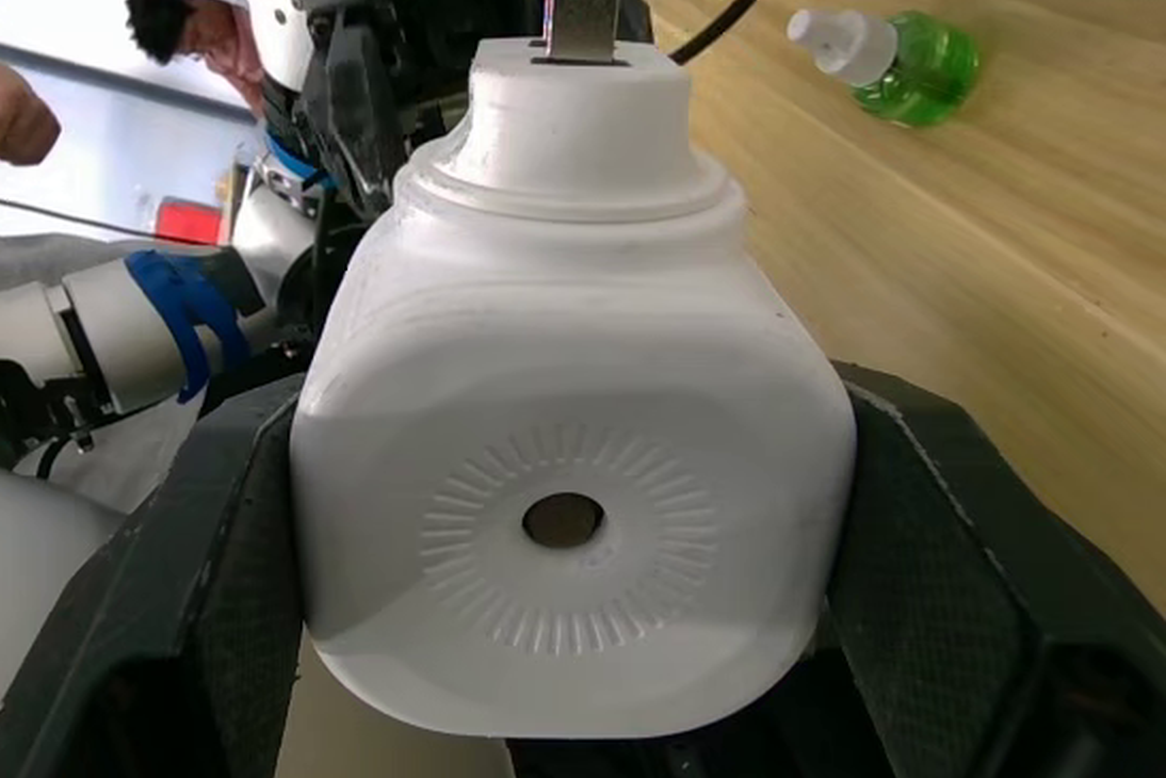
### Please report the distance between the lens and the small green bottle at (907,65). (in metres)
Roughly 0.339 metres from the viewpoint.

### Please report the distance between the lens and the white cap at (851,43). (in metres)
Roughly 0.334 metres from the viewpoint.

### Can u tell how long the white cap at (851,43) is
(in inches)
Roughly 1.8 inches.

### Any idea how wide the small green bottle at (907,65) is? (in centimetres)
3.8 centimetres

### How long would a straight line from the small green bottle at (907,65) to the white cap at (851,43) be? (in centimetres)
Estimated: 2.7 centimetres.

